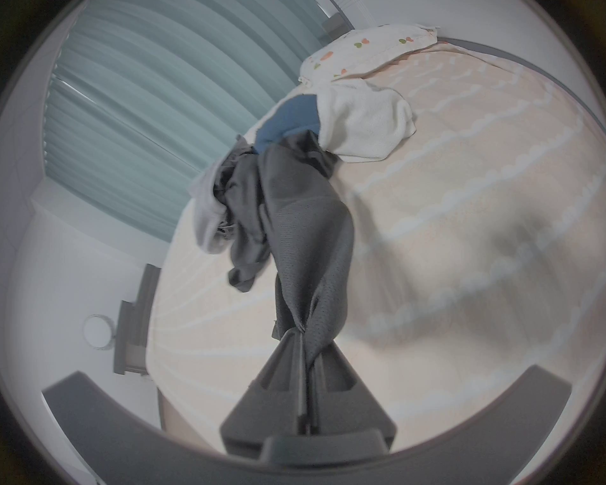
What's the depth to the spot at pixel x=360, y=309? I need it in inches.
5.7 in

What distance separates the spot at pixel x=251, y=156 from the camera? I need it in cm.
28.7 cm

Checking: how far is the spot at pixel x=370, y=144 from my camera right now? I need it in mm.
183 mm

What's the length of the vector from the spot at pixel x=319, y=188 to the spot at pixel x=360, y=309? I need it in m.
0.123 m

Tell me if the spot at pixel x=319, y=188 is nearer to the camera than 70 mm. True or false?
false

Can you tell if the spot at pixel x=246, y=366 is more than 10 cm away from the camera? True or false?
true

